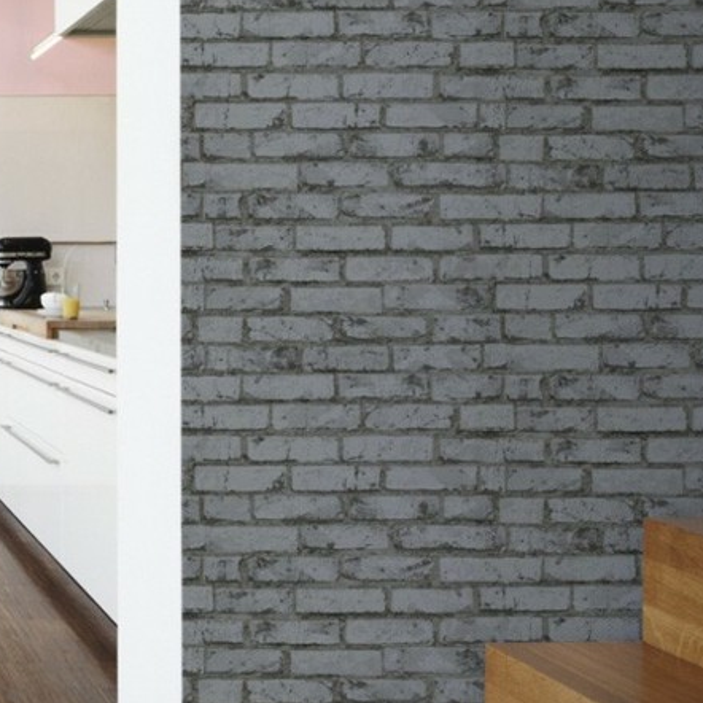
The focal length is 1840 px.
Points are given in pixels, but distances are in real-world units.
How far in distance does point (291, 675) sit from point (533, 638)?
0.42 metres

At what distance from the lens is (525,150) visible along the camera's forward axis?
3.14 meters

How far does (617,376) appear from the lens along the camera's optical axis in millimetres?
3180

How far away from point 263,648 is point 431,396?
1.70 feet

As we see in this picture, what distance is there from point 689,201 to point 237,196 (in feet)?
2.55

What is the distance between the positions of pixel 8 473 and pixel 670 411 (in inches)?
220

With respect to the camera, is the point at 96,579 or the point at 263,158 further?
the point at 96,579

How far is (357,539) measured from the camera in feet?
10.3

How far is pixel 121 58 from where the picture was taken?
3467 mm

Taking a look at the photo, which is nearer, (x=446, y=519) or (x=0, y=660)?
(x=446, y=519)

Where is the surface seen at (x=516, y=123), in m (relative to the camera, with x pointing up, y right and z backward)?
(0.39, 0.28, -3.14)

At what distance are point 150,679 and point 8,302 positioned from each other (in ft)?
20.0

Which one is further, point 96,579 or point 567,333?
point 96,579

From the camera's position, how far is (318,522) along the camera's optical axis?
3.15m

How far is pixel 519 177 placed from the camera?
3146 mm

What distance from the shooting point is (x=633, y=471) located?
3192 mm

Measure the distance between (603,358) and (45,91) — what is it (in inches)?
272

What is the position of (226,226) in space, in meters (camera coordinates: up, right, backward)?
(0.21, -0.21, -3.12)

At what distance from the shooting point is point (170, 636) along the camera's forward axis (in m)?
3.21

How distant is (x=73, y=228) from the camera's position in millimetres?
9681

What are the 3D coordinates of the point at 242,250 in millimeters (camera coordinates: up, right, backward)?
(172, -185, -3122)
